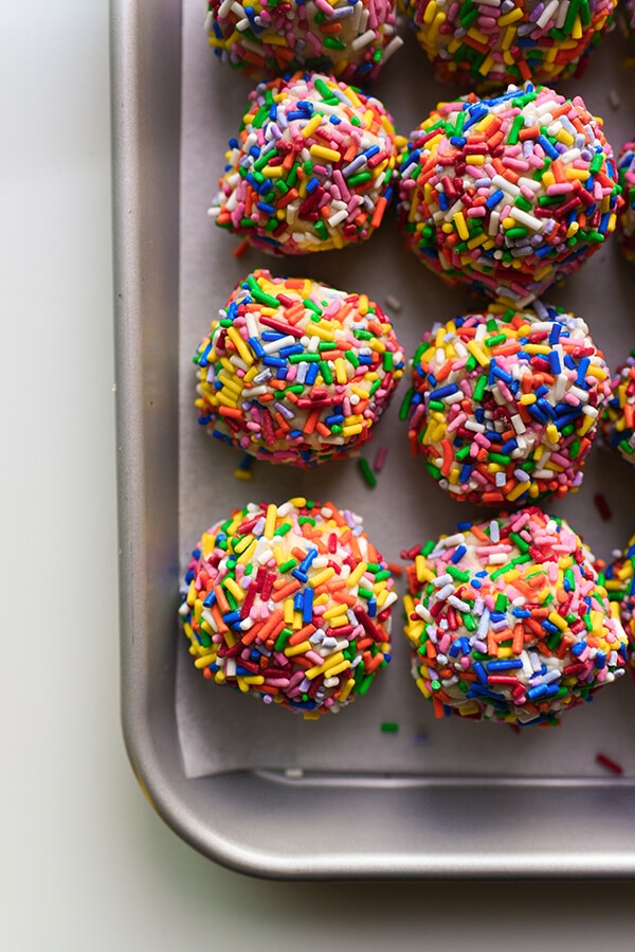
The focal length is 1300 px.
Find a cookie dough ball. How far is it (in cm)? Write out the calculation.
Pixel: (511, 622)
Endpoints: (407, 575), (623, 668)
Apparent size = √((623 - 407)² + (668 - 575)²) = 235 px
Actual size ≈ 4.2 cm
Depth = focal length × actual size / apparent size = 1300 × 4.2 / 235 = 23.2 cm
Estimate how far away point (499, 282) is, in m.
0.24
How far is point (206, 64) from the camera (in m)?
0.25
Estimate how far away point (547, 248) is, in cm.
22.8
